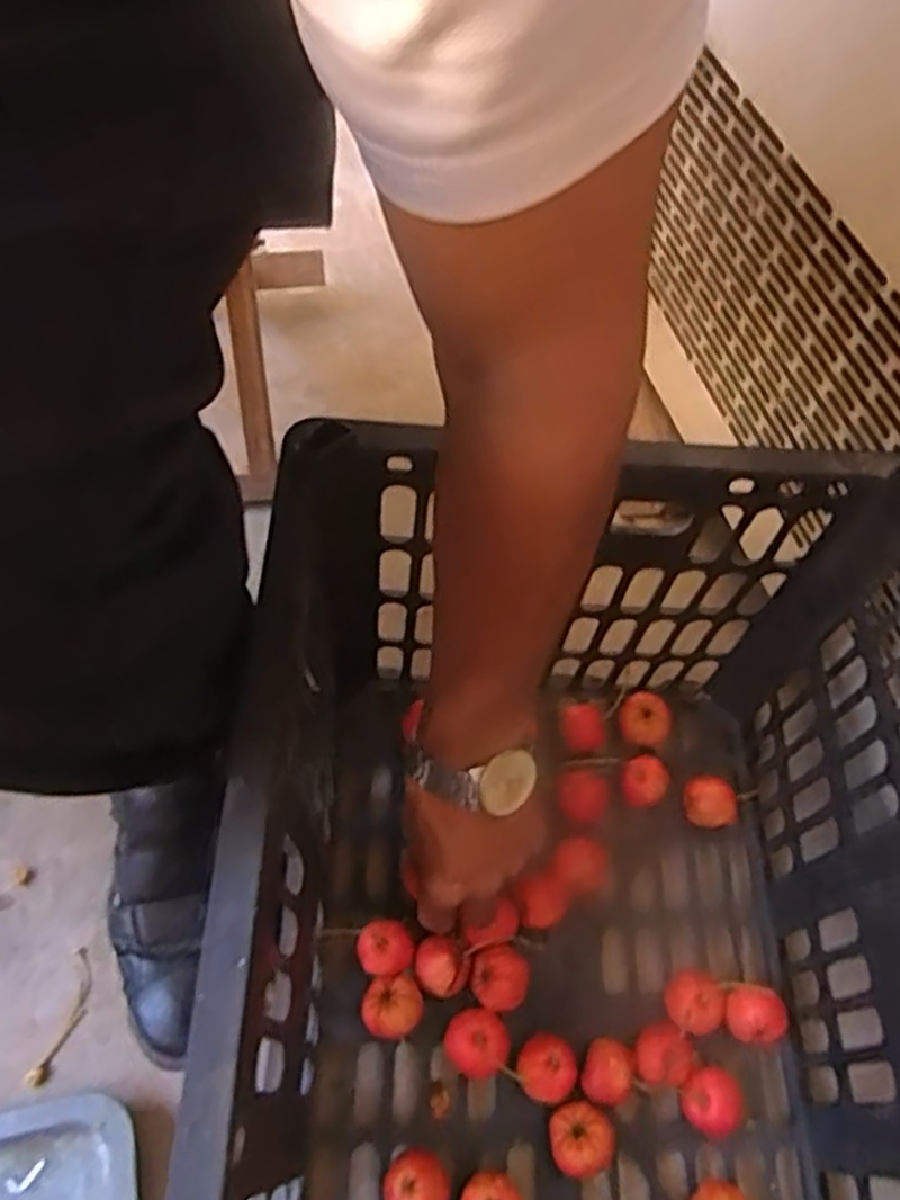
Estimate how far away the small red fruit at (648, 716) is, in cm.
59.7
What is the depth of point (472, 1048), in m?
0.492
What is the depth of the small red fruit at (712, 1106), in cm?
49.6
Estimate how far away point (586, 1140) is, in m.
0.462
